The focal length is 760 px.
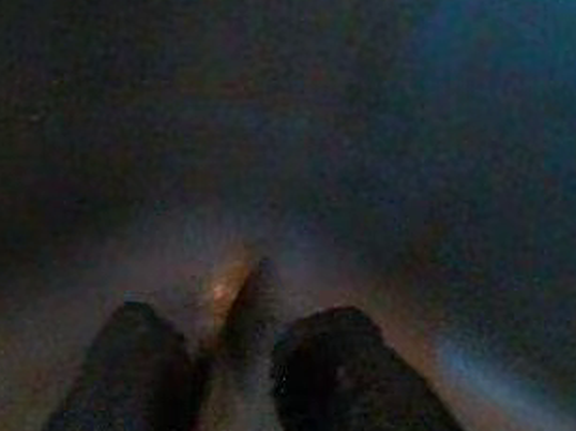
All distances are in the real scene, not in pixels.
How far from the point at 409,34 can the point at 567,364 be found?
146mm

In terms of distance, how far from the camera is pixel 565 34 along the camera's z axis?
26.9 centimetres

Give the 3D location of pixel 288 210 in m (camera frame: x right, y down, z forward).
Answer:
(-0.001, -0.002, 0.326)

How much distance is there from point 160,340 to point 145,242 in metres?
0.226

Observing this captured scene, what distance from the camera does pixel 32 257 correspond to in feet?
0.899

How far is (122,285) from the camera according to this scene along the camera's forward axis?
299mm

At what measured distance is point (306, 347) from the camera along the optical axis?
0.295 ft

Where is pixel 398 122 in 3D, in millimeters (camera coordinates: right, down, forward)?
(41, -35, 298)

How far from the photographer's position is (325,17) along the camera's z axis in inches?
11.04

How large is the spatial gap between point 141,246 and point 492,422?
16.4 cm

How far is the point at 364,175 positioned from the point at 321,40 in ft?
0.193

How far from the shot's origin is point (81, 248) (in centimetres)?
29.1

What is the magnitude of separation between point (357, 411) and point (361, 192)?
0.245m

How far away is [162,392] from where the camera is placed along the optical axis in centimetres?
7.8

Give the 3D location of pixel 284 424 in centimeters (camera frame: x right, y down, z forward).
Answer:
(-0.1, 2.6, 9.1)

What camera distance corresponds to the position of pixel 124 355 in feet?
0.266

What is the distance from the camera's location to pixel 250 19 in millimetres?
276
